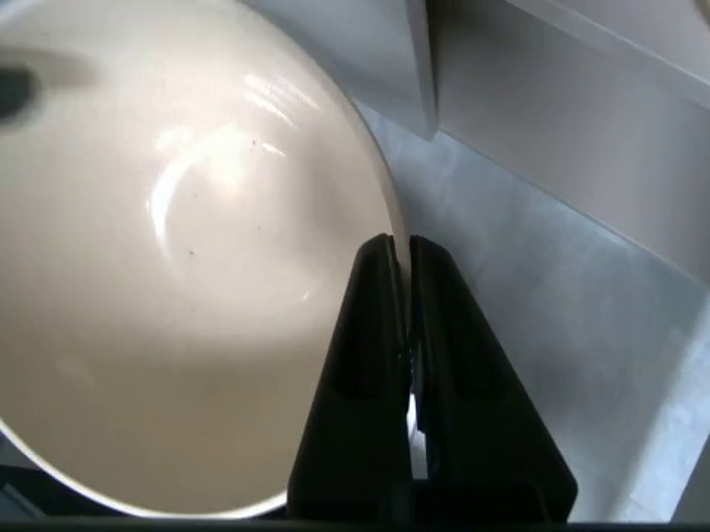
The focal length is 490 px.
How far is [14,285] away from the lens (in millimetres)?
177

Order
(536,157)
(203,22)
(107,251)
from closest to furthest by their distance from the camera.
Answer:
1. (203,22)
2. (107,251)
3. (536,157)

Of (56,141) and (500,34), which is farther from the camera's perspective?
(500,34)

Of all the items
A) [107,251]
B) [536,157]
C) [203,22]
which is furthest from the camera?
[536,157]

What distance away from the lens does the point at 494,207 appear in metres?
0.618

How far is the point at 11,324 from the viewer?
174 mm

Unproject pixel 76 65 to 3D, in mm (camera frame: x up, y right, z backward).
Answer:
(66, -92, -161)

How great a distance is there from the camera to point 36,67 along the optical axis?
15.9 centimetres

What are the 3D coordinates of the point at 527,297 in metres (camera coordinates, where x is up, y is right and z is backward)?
(-0.040, 0.220, -0.614)

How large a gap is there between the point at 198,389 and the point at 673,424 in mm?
616

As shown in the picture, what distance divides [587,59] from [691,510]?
436 mm

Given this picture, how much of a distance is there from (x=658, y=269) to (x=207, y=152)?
583 millimetres

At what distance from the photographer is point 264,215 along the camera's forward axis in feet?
0.625

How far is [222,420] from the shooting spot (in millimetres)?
179

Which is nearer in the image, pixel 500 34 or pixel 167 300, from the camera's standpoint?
pixel 167 300

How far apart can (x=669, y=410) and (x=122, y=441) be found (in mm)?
633

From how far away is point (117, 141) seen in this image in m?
0.183

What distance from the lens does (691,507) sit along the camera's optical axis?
1.409 feet

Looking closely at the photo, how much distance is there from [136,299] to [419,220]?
479mm

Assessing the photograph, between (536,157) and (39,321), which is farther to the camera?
(536,157)

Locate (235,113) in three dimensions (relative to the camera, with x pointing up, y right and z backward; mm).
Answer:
(55, -43, -174)

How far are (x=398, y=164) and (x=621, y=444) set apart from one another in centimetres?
45.7

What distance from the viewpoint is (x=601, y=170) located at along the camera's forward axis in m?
0.477
